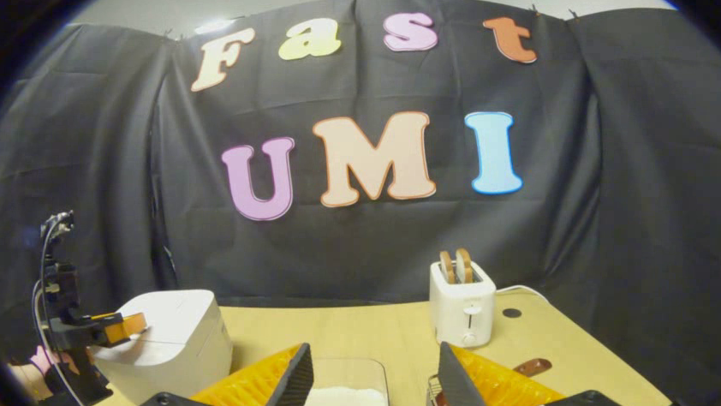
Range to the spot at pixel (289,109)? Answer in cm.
The spot at pixel (289,109) sits about 84.7 centimetres away.
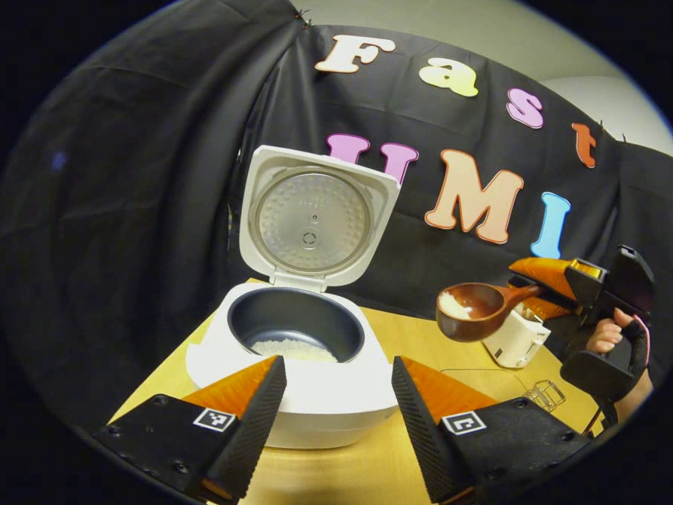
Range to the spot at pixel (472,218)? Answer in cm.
The spot at pixel (472,218) sits about 69.0 centimetres away.
